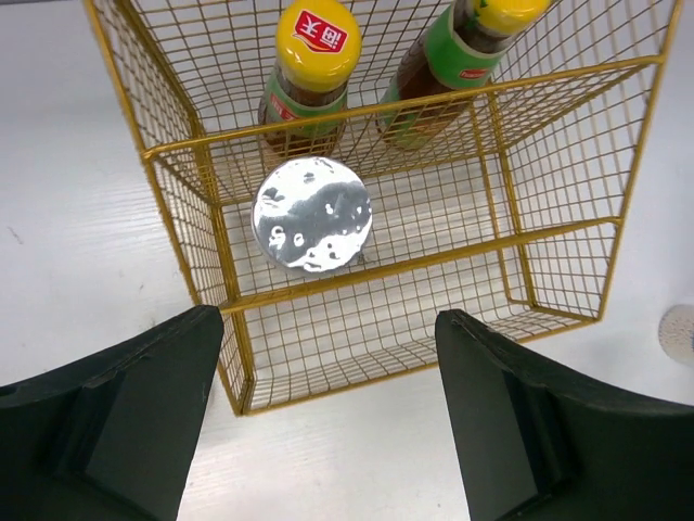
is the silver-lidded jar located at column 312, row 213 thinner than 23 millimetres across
No
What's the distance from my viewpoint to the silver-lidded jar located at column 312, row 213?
7.8 inches
